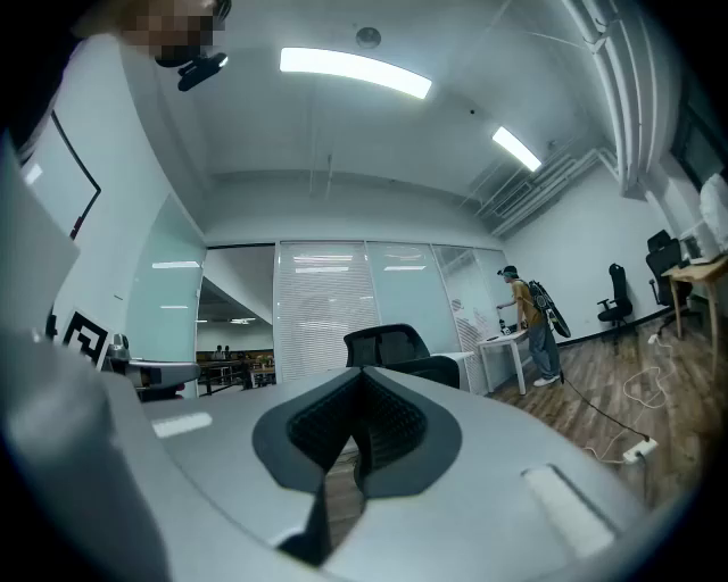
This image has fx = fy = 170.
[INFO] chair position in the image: column 391, row 348
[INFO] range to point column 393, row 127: 1.6 m
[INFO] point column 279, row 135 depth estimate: 1.5 m
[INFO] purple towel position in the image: no purple towel visible
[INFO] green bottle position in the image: not found
